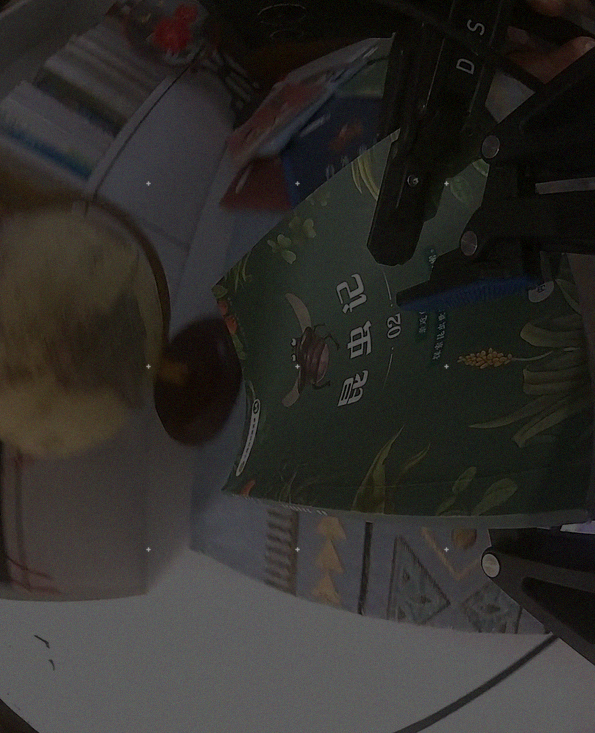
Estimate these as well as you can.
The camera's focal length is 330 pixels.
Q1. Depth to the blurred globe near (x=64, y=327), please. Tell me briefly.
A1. Looking through the camera, the blurred globe near (x=64, y=327) is about 148 mm away.

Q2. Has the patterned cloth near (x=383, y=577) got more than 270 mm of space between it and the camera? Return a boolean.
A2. false

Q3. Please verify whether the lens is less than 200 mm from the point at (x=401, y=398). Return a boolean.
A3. true

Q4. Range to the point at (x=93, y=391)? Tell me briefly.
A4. The distance between the lens and the point at (x=93, y=391) is 171 mm.

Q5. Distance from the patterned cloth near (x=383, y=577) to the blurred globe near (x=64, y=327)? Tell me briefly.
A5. Between the blurred globe near (x=64, y=327) and the patterned cloth near (x=383, y=577), the distance is 247 mm.

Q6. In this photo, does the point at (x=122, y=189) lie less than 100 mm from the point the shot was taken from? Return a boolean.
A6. false

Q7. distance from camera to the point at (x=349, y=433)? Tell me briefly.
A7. In this image, the depth of the point at (x=349, y=433) is roughly 126 mm.

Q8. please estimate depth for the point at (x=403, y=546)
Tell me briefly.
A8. The depth of the point at (x=403, y=546) is 178 mm.

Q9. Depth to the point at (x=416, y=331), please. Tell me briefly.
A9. In this image, the depth of the point at (x=416, y=331) is roughly 120 mm.

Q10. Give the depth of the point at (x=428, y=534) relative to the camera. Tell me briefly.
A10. In this image, the depth of the point at (x=428, y=534) is roughly 171 mm.

